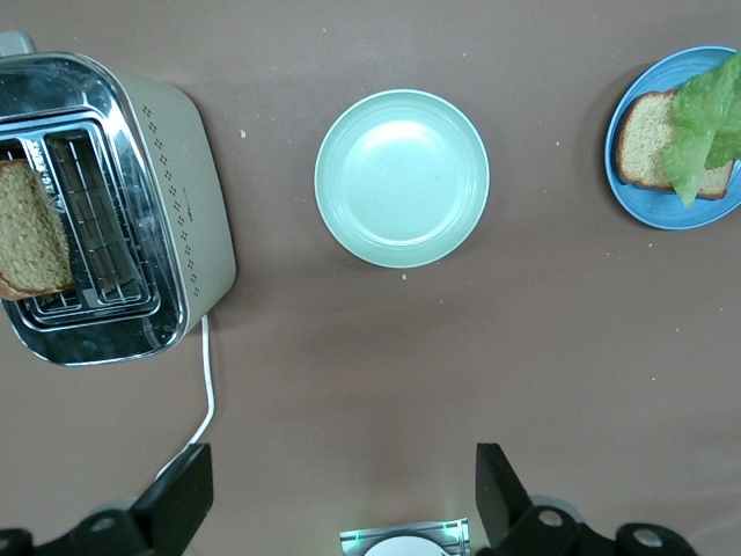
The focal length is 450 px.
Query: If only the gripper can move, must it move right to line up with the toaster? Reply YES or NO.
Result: NO
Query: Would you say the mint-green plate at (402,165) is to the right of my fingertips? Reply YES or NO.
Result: YES
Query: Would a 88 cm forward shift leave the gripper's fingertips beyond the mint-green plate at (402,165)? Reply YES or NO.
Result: YES
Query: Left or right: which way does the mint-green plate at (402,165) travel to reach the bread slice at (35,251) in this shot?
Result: Left
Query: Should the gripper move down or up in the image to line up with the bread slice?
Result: Up
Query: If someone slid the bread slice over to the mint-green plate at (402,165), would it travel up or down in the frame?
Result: Up
